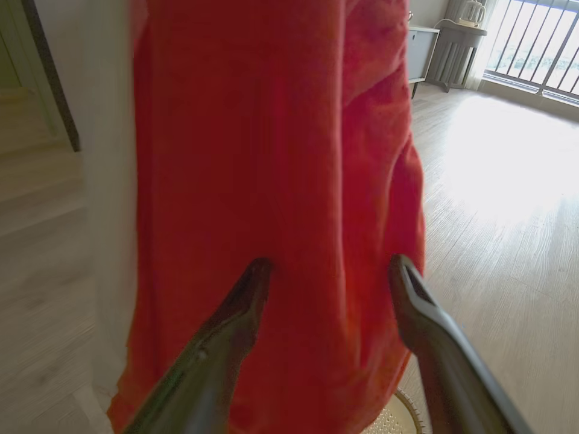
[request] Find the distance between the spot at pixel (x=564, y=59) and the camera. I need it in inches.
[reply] Approx. 101 inches.
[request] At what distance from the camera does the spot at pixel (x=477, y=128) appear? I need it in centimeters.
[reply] Approx. 196 centimeters.
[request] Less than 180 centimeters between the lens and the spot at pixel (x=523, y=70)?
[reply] No.
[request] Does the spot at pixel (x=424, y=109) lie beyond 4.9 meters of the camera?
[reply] No.
